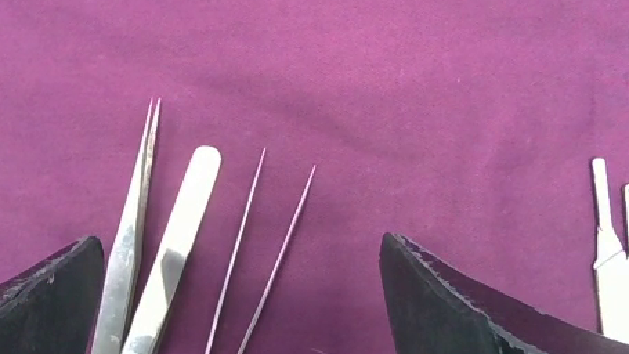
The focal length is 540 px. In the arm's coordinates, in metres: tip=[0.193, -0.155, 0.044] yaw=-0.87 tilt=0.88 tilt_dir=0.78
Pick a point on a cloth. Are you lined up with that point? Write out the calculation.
Cloth: pixel (445, 14)
Where the gripper would land if lowered vertically: (254, 235)
Error right in the image ≈ 0.062 m
Error up in the image ≈ 0.072 m
Image right, in the arm's axes = (cos(yaw), sin(yaw)) = (cos(-0.87), sin(-0.87)) = (0.645, -0.764)
Image up, in the arm's axes = (-sin(yaw), cos(yaw)) = (0.764, 0.645)
Move = error right × image right + error up × image up = 0.062 × (0.645, -0.764) + 0.072 × (0.764, 0.645) = (0.095, -0.001) m
New position = tip + move = (0.193, -0.155) + (0.095, -0.001) = (0.288, -0.156) m
Length of the move = √(0.095² + (-0.001)²) = 0.095 m
Lined up (within 0.02 m)? 0.095 ≥ 0.02, so no
